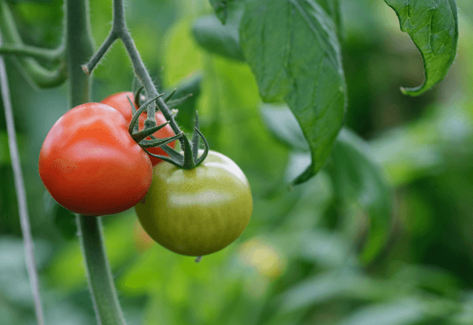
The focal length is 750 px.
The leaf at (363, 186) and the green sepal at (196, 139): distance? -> 23.1 cm
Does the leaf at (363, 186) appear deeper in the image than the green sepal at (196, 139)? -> Yes
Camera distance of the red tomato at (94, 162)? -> 37.8 cm
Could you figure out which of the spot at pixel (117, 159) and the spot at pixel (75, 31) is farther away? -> The spot at pixel (75, 31)
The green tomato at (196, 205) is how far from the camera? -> 40.8 cm
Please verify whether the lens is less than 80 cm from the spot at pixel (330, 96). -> Yes
